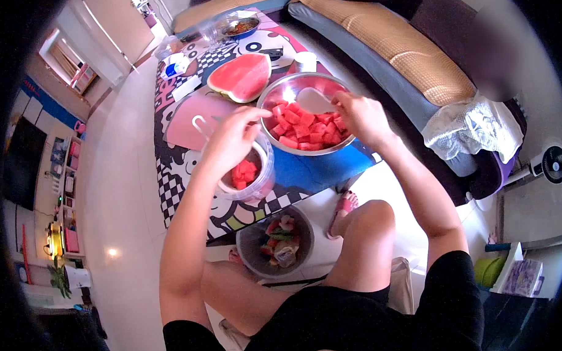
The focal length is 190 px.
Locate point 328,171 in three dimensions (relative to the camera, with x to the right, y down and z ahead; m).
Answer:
(0.116, -0.010, 0.456)

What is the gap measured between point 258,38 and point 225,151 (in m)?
0.732

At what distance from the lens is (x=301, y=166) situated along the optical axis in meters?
0.452

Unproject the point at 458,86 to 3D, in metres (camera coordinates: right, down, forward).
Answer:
(0.897, -0.475, 0.553)

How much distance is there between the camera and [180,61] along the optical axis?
2.118 feet

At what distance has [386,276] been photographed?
1.298 feet

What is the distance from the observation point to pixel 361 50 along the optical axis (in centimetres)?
81.6

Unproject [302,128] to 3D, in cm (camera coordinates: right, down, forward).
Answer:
(5.1, -11.2, 44.2)

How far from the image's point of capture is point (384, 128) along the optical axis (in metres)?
0.277

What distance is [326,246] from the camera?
0.789 metres

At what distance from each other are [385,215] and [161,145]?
712mm

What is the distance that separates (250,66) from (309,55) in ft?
0.654

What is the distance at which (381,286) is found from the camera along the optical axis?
0.398m

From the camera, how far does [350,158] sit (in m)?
0.461

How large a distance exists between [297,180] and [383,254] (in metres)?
0.281

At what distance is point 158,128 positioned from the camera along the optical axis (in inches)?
23.56

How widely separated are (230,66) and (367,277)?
71.6 centimetres

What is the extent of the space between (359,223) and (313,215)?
0.433 m
